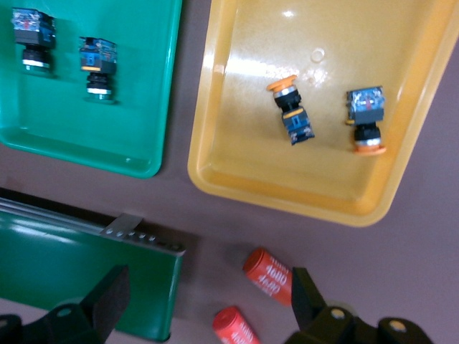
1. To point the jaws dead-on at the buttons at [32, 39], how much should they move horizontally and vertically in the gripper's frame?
left 23.8 cm, up 20.7 cm
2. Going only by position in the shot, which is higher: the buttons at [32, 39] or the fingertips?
the buttons at [32, 39]
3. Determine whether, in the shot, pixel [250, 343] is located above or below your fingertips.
below
